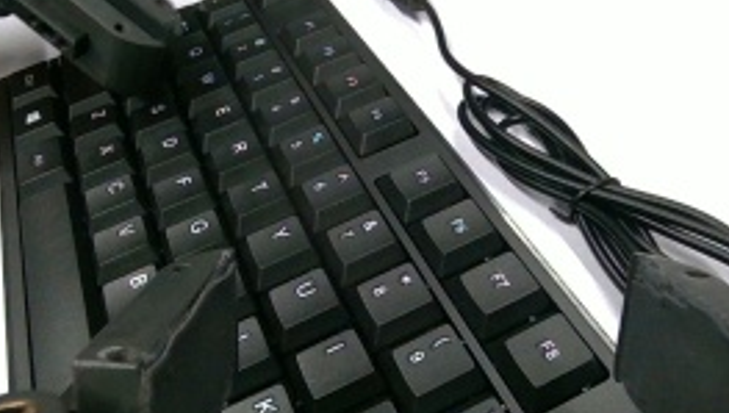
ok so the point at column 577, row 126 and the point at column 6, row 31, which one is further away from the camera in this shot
The point at column 6, row 31
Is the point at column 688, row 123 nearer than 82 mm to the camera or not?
No
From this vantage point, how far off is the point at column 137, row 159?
191 mm
